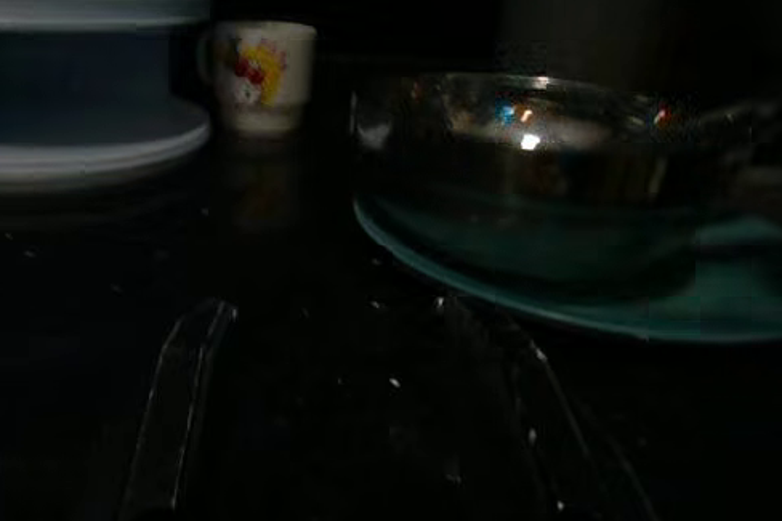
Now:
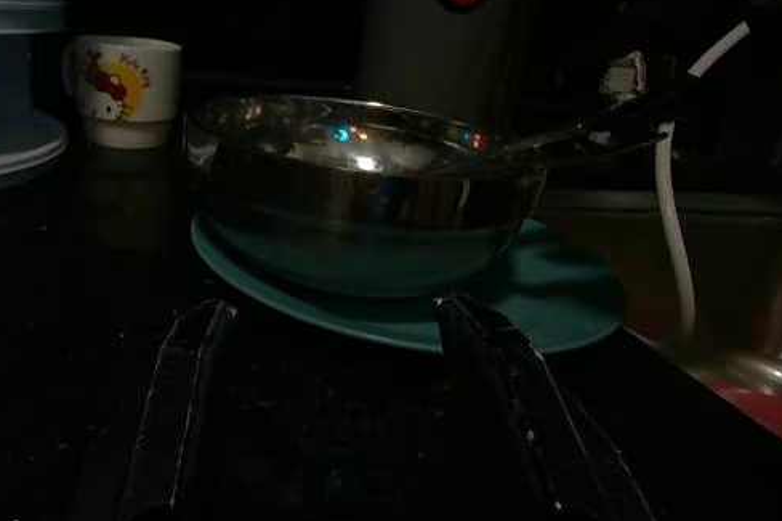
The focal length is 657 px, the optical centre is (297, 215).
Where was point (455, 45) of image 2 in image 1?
[608, 14]
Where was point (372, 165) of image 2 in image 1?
[540, 143]
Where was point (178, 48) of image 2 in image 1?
[313, 31]
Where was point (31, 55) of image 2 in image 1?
[168, 44]
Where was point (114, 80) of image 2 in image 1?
[254, 65]
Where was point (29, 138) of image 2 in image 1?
[176, 125]
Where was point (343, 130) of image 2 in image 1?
[508, 107]
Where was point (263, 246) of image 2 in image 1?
[435, 226]
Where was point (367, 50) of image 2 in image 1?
[508, 24]
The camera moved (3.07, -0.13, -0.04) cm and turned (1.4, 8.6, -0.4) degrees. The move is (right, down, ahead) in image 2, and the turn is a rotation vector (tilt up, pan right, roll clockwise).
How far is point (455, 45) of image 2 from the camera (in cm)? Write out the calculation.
Same point in image 1: (608, 14)
Lens distortion: small
With the camera's turn undone = (608, 14) rotated by (-1.4, -8.6, 0.4) degrees = (494, 44)
Parallax in x = 494 − 455 = 39 px
Pixels from centre = 494 − 297 = 197 px
Depth = (focal length × move right − pixels from centre × move ahead) ÷ parallax = (657 × 3.07 − 197 × (-0.04)) ÷ 39 = (2016.99 − (-7.88)) ÷ 39 = 2024.87 ÷ 39 = 51.9 cm
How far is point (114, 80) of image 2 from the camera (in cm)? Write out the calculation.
Same point in image 1: (254, 65)
Lens distortion: small
With the camera's turn undone = (254, 65) rotated by (-1.4, -8.6, 0.4) degrees = (155, 78)
Parallax in x = 155 − 114 = 41 px
Pixels from centre = 155 − 297 = -142 px
Depth = (focal length × move right − pixels from centre × move ahead) ÷ parallax = (657 × 3.07 − (-142) × (-0.04)) ÷ 41 = (2016.99 − 5.68) ÷ 41 = 2011.31 ÷ 41 = 49.1 cm
